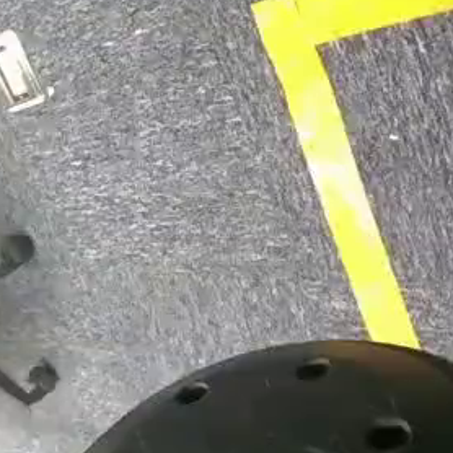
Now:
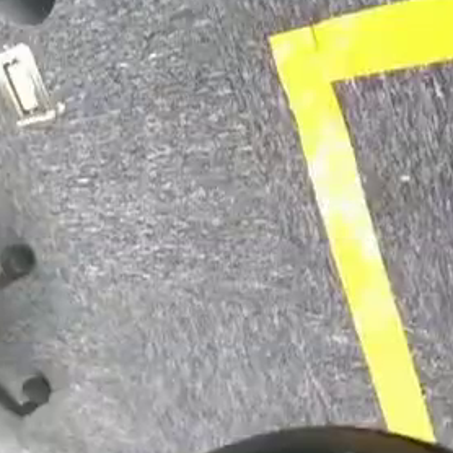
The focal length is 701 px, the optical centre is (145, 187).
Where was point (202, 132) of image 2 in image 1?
[191, 106]
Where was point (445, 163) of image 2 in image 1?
[432, 119]
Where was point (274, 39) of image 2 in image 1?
[256, 7]
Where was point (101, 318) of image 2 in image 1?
[103, 301]
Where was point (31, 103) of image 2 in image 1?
[21, 89]
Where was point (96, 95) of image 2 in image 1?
[85, 76]
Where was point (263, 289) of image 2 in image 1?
[260, 259]
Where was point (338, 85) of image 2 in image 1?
[322, 48]
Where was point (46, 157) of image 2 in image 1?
[39, 142]
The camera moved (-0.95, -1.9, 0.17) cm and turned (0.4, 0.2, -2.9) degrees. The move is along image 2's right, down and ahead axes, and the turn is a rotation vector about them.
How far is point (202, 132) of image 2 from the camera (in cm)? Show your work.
Match in image 1: (191, 106)
Lens distortion: small
Corrected for the turn = (191, 106) rotated by (-0.4, -0.2, 2.9) degrees = (192, 113)
Disparity in y = 113 − 132 = -19 px
Pixels from centre = 113 − 187 = -74 px
Depth = (focal length × move down − pixels from centre × move ahead) ÷ disparity = (701 × (-1.9) − (-74) × 0.17) ÷ (-19) = (-1331.9 − (-12.58)) ÷ (-19) = -1319.32 ÷ (-19) = 69.4 cm
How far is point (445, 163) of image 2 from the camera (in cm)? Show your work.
Match in image 1: (432, 119)
Lens distortion: small
Corrected for the turn = (432, 119) rotated by (-0.4, -0.2, 2.9) degrees = (432, 139)
Disparity in y = 139 − 163 = -24 px
Pixels from centre = 139 − 187 = -48 px
Depth = (focal length × move down − pixels from centre × move ahead) ÷ disparity = (701 × (-1.9) − (-48) × 0.17) ÷ (-24) = (-1331.9 − (-8.16)) ÷ (-24) = -1323.74 ÷ (-24) = 55.2 cm
